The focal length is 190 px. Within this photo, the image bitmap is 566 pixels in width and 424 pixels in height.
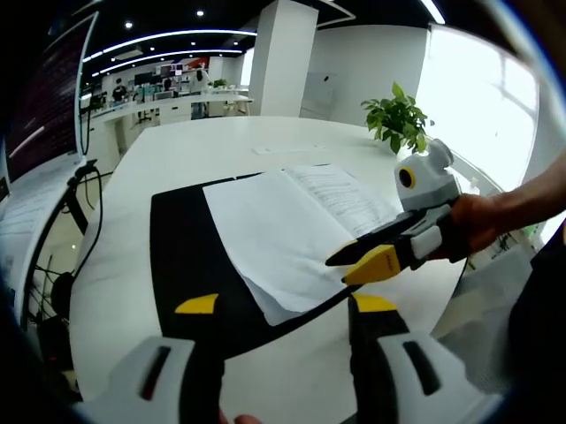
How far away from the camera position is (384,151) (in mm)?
848

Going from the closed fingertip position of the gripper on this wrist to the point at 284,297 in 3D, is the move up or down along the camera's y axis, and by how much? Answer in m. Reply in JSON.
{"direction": "down", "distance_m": 0.041}

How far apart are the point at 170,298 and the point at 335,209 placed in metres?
0.303

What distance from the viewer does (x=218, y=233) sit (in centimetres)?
26.5

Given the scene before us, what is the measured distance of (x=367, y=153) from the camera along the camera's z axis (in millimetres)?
737

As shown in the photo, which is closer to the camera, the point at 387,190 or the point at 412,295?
the point at 412,295

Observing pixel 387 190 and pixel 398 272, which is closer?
pixel 398 272

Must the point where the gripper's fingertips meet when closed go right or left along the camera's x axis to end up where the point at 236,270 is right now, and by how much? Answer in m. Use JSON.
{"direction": "left", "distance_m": 0.065}

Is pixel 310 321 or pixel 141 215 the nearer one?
pixel 310 321

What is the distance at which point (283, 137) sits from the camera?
69.8 cm

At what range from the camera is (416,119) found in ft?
2.254

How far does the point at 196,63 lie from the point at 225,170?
7457 mm

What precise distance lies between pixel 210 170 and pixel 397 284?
17.65 inches

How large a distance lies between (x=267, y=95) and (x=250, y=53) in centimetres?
460.8

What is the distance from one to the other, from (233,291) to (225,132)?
0.648 metres

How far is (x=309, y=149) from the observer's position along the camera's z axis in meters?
0.616

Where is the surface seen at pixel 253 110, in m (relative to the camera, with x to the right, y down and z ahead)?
(-0.524, -1.667, 2.724)

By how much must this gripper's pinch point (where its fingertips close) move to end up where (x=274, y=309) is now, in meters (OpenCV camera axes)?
(-0.015, 0.051, 0.072)

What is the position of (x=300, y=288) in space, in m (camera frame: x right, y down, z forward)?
(0.018, 0.093, 0.213)

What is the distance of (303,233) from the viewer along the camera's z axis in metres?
0.285

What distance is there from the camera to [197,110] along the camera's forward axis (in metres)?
3.628

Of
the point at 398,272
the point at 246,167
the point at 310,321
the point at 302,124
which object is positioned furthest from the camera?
the point at 302,124

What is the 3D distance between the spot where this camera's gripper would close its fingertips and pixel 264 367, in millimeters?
100

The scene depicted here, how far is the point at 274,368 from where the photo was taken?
13.5cm

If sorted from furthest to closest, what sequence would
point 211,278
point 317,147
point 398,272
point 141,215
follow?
point 317,147 → point 141,215 → point 211,278 → point 398,272

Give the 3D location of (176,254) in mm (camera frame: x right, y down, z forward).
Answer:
(-150, 59, 221)

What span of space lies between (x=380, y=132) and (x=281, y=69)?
2.355m
